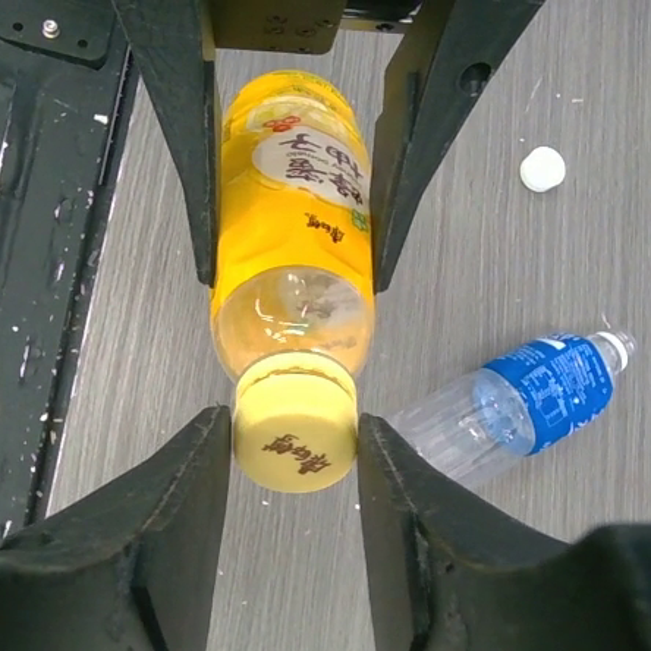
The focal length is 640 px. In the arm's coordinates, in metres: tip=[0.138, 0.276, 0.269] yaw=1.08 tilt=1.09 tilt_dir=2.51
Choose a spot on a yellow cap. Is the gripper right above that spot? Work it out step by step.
Yellow cap: at (296, 418)
Spot straight below the gripper: (289, 425)
Gap right in the image ~ 0.000 m
Gap up in the image ~ 0.001 m
Image right, in the arm's axes = (cos(yaw), sin(yaw)) = (cos(1.08), sin(1.08)) = (0.471, 0.882)
Image up, in the arm's axes = (-sin(yaw), cos(yaw)) = (-0.882, 0.471)
Move = gap right * image right + gap up * image up = 0.000 * (0.471, 0.882) + 0.001 * (-0.882, 0.471) = (-0.001, 0.000) m
New position = tip + move = (0.138, 0.276) + (-0.001, 0.000) = (0.137, 0.276) m
Distance to move = sqrt((-0.001)**2 + 0.000**2) = 0.001 m
Lined up (within 0.02 m)? 0.001 < 0.02, so yes
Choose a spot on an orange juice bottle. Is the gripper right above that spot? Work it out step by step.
Orange juice bottle: at (292, 286)
Spot straight below the gripper: (289, 425)
Gap right in the image ~ 0.004 m
Gap up in the image ~ 0.039 m
Image right, in the arm's axes = (cos(yaw), sin(yaw)) = (cos(1.08), sin(1.08)) = (0.471, 0.882)
Image up, in the arm's axes = (-sin(yaw), cos(yaw)) = (-0.882, 0.471)
Move = gap right * image right + gap up * image up = 0.004 * (0.471, 0.882) + 0.039 * (-0.882, 0.471) = (-0.033, 0.022) m
New position = tip + move = (0.138, 0.276) + (-0.033, 0.022) = (0.105, 0.298) m
Distance to move = sqrt((-0.033)**2 + 0.022**2) = 0.040 m
Lined up (within 0.02 m)? 0.040 >= 0.02, so no
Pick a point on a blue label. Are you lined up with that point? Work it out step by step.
Blue label: at (556, 373)
Spot straight below the gripper: (289, 425)
Gap right in the image ~ 0.220 m
Gap up in the image ~ 0.053 m
Image right, in the arm's axes = (cos(yaw), sin(yaw)) = (cos(1.08), sin(1.08)) = (0.471, 0.882)
Image up, in the arm's axes = (-sin(yaw), cos(yaw)) = (-0.882, 0.471)
Move = gap right * image right + gap up * image up = 0.220 * (0.471, 0.882) + 0.053 * (-0.882, 0.471) = (0.057, 0.219) m
New position = tip + move = (0.138, 0.276) + (0.057, 0.219) = (0.195, 0.495) m
Distance to move = sqrt(0.057**2 + 0.219**2) = 0.226 m
Lined up (within 0.02 m)? 0.226 >= 0.02, so no
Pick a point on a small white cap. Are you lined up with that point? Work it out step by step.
Small white cap: at (543, 169)
Spot straight below the gripper: (289, 425)
Gap right in the image ~ 0.254 m
Gap up in the image ~ 0.218 m
Image right, in the arm's axes = (cos(yaw), sin(yaw)) = (cos(1.08), sin(1.08)) = (0.471, 0.882)
Image up, in the arm's axes = (-sin(yaw), cos(yaw)) = (-0.882, 0.471)
Move = gap right * image right + gap up * image up = 0.254 * (0.471, 0.882) + 0.218 * (-0.882, 0.471) = (-0.073, 0.327) m
New position = tip + move = (0.138, 0.276) + (-0.073, 0.327) = (0.065, 0.603) m
Distance to move = sqrt((-0.073)**2 + 0.327**2) = 0.335 m
Lined up (within 0.02 m)? 0.335 >= 0.02, so no
